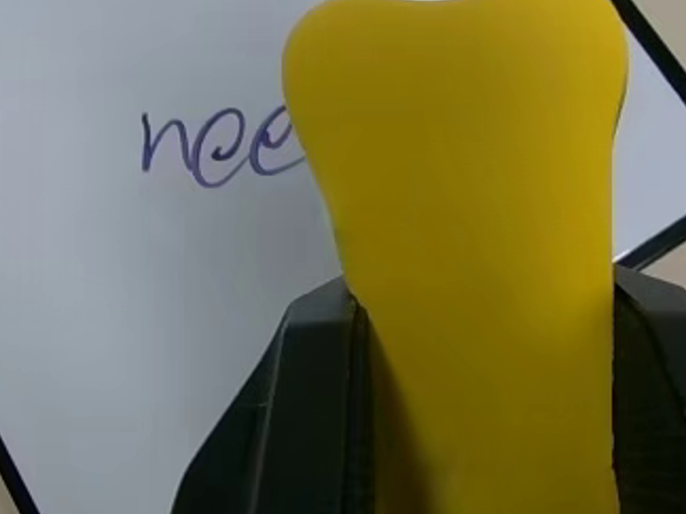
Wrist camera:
In this image, the depth of the eraser at (x=473, y=333) is roughly 0.08 m.
Measured point to point, the drawing at (x=208, y=140) and the surface at (x=73, y=81) are 0.04 m apart.
The picture puts the surface at (x=325, y=142) at a depth of 0.09 m.
